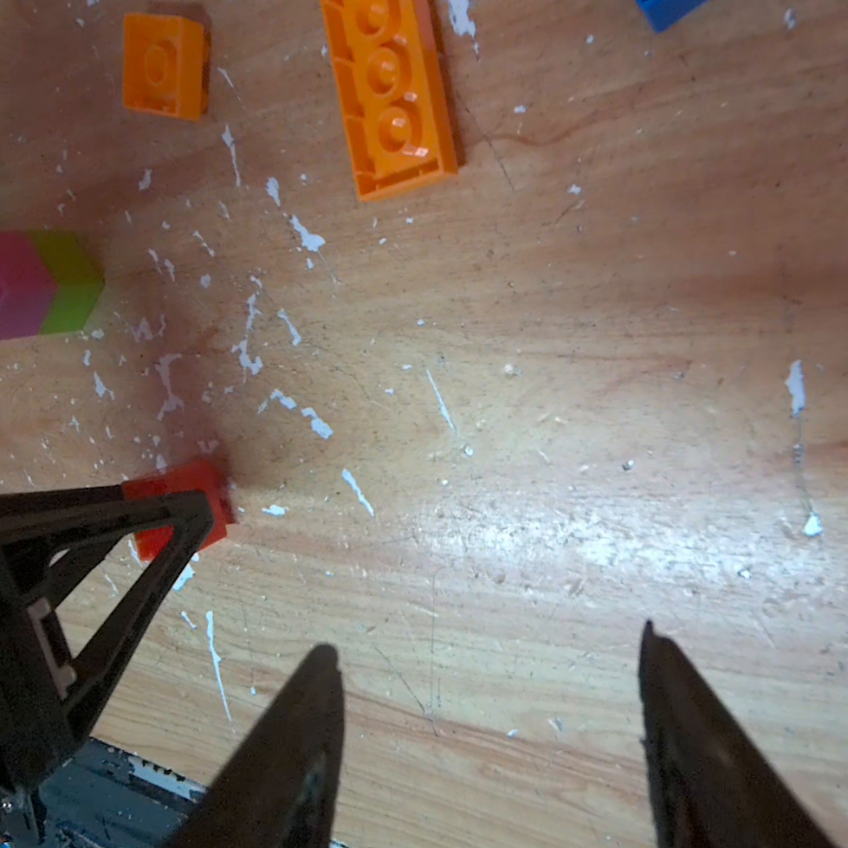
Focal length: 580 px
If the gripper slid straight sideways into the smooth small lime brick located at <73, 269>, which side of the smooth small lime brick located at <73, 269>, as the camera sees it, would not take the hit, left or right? left
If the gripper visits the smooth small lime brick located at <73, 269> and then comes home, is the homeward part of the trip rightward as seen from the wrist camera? yes
